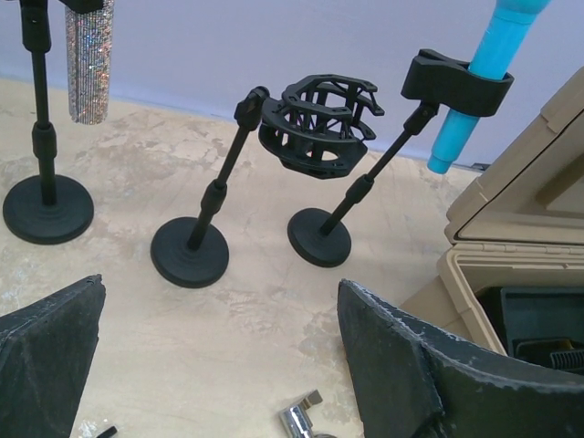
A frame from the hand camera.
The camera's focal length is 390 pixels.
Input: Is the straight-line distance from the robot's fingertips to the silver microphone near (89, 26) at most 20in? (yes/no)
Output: Yes
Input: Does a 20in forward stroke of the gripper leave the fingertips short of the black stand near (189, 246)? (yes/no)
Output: No
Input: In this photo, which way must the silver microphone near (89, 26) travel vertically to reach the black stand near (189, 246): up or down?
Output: down
